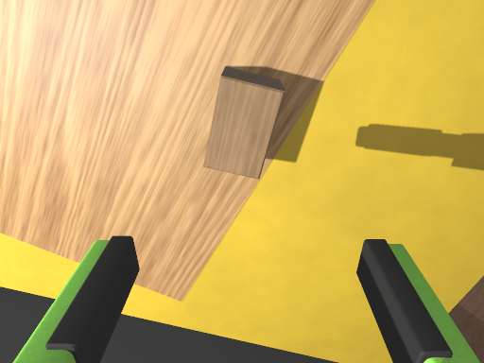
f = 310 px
The lateral shift required before the jaws line up with pixel column 397, row 90 is 11.2 centimetres right.
The lateral shift required before the jaws line up with the block seen at column 243, row 122 is 0.4 centimetres left.
The lateral shift required before the jaws line up with pixel column 448, row 216 is 18.5 centimetres right.
The lateral shift required before the jaws line up with pixel column 164, row 154 is 7.2 centimetres left.
For the fingertips to be even with the block seen at column 243, row 122, the arm must advance 11.8 centimetres.
